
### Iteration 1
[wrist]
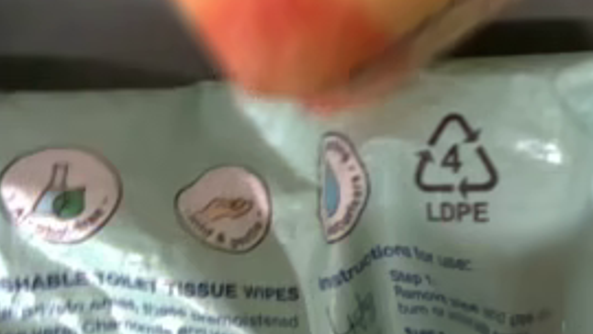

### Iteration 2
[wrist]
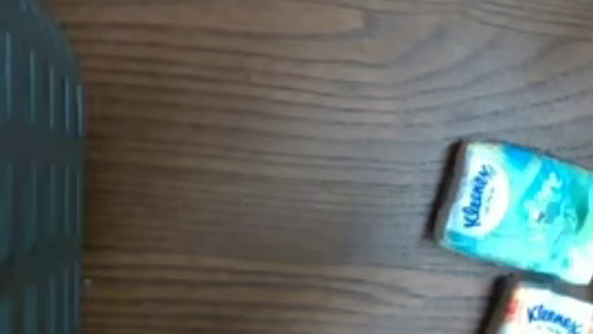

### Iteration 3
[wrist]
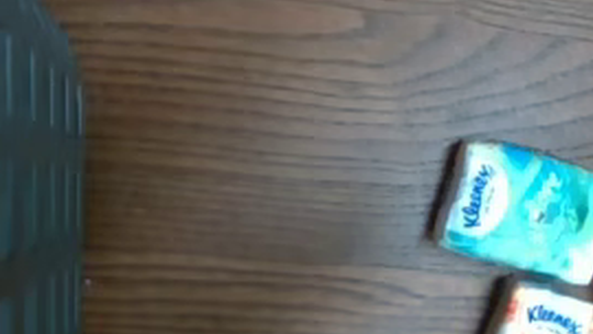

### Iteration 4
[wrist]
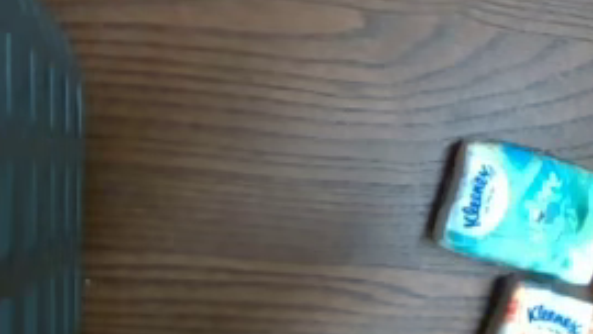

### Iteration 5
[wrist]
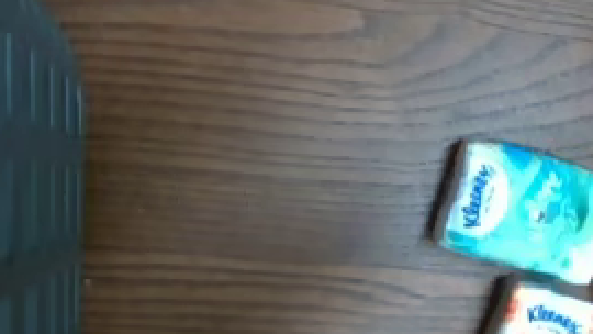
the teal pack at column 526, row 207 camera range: 31 centimeters.
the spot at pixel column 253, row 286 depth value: 34 centimeters.
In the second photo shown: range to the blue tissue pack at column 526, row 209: 31 centimeters.
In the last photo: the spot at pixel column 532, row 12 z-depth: 34 centimeters.
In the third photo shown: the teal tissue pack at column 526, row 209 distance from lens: 31 centimeters.
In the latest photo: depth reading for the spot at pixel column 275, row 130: 34 centimeters.
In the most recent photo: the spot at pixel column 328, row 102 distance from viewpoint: 34 centimeters.
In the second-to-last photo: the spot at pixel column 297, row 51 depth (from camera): 34 centimeters.
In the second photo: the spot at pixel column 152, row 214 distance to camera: 34 centimeters.
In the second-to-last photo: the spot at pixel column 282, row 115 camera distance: 34 centimeters.
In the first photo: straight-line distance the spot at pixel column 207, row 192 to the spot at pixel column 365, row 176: 2 centimeters.
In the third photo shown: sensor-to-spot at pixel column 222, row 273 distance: 34 centimeters.
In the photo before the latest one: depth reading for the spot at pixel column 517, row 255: 31 centimeters.
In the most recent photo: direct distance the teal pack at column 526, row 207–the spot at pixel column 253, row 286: 13 centimeters.
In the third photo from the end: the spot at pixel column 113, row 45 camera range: 35 centimeters.
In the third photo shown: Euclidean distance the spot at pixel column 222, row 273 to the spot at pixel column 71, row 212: 7 centimeters.
